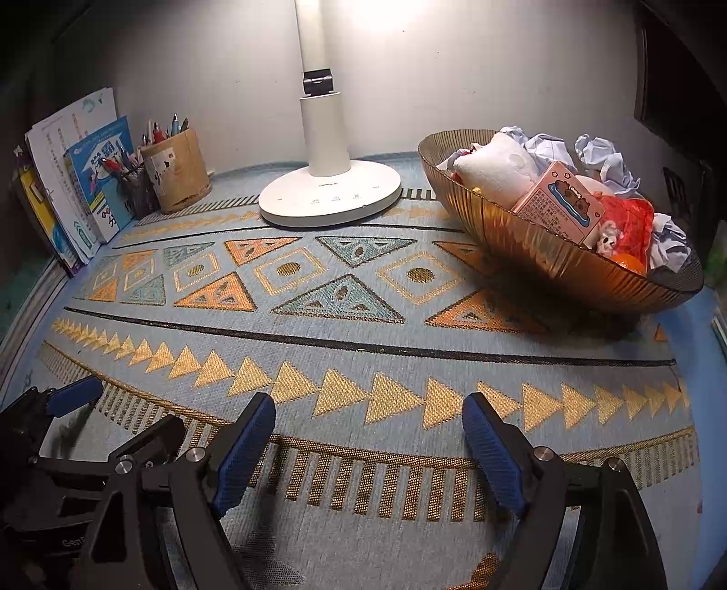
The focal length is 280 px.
(1) What's the camera's distance to the pink box at <559, 207> in cm?
Solution: 11.3 cm
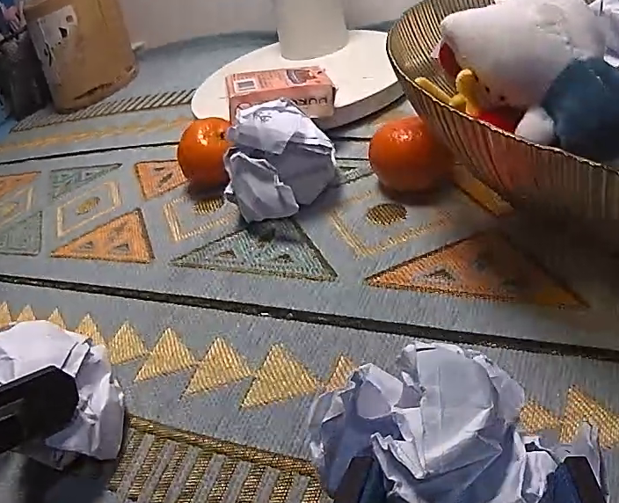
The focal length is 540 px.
(2) What's the camera's distance to the point at <144, 457> in cm?
Solution: 17.9 cm
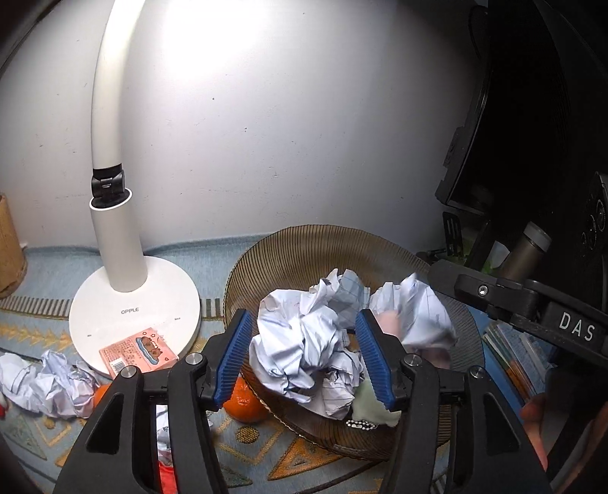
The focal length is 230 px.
(3) What's the camera's distance to the orange at <243, 402> in cm?
Solution: 14.3 cm
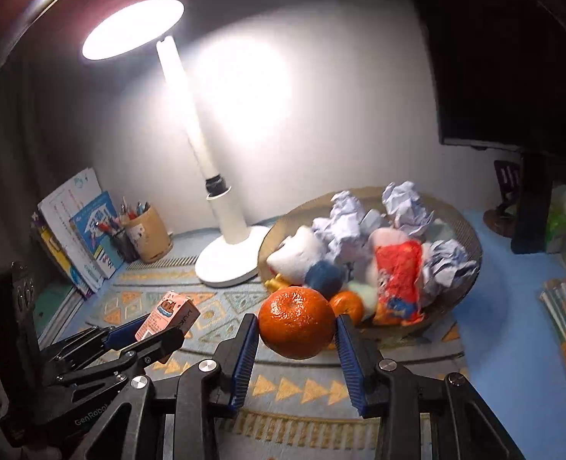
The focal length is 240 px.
(4) What's the camera's distance to the patterned mat at <291, 387> in cm?
Solution: 19.9 cm
